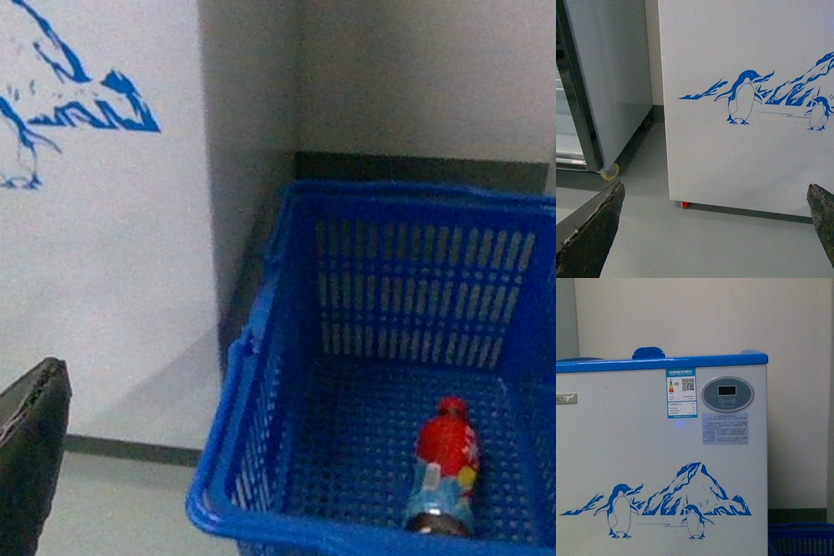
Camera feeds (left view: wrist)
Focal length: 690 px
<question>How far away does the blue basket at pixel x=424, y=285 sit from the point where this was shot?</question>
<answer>81.4 centimetres</answer>
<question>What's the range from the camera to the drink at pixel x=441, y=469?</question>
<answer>69.3 centimetres</answer>
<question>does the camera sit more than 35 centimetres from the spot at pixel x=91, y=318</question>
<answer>Yes</answer>
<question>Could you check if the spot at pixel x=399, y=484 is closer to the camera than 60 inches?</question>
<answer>Yes</answer>
